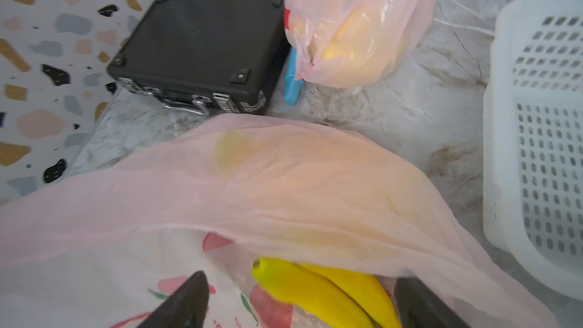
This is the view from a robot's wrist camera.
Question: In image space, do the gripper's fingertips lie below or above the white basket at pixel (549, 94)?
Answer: Below.

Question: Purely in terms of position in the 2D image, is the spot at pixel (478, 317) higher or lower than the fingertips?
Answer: Lower.

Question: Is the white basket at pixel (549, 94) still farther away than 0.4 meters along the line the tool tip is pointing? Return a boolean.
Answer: False

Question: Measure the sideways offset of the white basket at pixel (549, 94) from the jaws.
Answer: Right: 0.298 meters.

